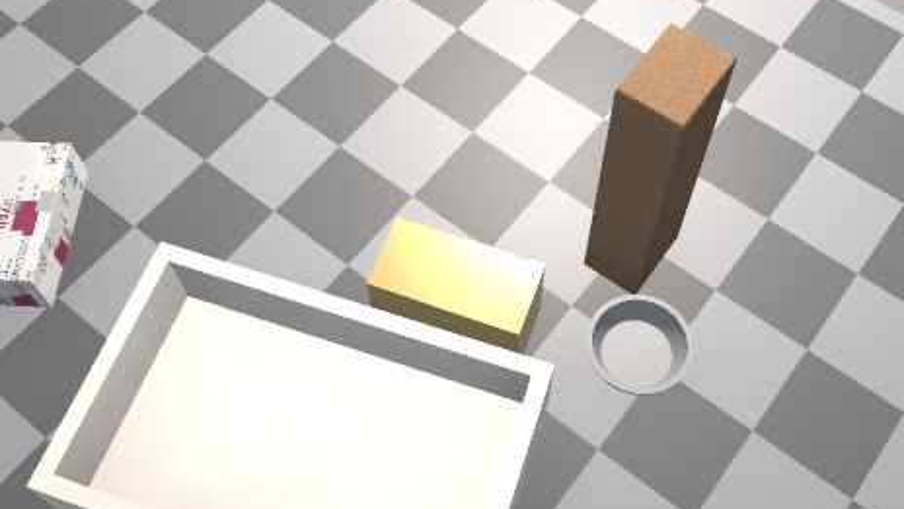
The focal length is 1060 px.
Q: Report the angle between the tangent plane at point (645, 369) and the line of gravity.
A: ~90°
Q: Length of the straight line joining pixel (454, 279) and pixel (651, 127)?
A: ~13.3 centimetres
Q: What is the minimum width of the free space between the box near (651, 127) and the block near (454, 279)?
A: ~3.7 centimetres
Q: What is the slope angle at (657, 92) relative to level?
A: ~0°
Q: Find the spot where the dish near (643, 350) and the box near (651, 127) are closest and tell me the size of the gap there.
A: ~0.7 centimetres
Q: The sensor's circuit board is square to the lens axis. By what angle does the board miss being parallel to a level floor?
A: ~27°
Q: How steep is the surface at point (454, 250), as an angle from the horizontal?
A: ~0°
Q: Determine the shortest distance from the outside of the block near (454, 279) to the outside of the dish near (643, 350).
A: ~2.8 centimetres
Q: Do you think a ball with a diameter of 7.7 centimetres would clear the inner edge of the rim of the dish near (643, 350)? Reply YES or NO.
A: NO
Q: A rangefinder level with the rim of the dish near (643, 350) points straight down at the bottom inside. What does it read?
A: ~1.4 centimetres
